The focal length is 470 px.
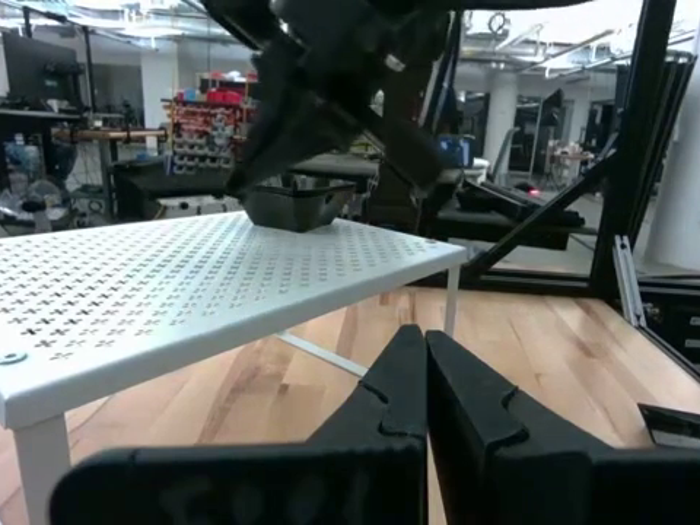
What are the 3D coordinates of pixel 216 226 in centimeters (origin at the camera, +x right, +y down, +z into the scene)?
(-11.5, -3.1, 42.2)

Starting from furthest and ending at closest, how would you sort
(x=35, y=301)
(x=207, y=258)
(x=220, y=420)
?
(x=220, y=420)
(x=207, y=258)
(x=35, y=301)

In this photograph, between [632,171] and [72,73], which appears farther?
[72,73]

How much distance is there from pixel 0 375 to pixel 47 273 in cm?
11.2

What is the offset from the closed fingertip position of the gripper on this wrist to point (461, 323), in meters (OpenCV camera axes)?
(0.133, 0.061, 0.520)

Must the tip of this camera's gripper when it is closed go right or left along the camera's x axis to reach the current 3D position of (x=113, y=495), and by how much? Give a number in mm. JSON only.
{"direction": "left", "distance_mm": 37}

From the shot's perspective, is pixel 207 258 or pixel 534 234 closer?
pixel 207 258

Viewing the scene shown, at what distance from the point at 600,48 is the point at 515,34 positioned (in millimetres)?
662

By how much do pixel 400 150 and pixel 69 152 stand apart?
326.8 centimetres

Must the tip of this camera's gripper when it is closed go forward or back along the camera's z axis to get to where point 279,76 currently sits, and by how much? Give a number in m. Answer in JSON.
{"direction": "forward", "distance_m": 0.168}

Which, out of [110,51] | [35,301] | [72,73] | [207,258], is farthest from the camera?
[110,51]

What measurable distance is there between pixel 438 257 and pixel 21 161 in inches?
119.55

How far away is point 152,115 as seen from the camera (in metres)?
4.199

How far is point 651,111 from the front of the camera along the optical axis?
0.675 m

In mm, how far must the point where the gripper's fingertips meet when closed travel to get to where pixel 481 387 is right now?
34

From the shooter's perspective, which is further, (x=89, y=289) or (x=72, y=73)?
(x=72, y=73)

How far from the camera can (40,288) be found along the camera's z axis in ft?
0.840

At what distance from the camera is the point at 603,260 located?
73.9 centimetres

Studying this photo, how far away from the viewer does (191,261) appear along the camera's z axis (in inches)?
12.50

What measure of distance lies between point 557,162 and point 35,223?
134.14 inches

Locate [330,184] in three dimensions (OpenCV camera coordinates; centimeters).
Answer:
(-1.8, -7.4, 45.2)

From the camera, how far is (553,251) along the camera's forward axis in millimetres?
882

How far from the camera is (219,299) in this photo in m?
0.259

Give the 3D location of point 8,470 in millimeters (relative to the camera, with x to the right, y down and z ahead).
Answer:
(-239, 146, 346)

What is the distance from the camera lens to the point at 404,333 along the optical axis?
0.332 ft

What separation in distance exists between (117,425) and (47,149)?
2905 millimetres

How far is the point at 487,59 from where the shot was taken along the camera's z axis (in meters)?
3.671
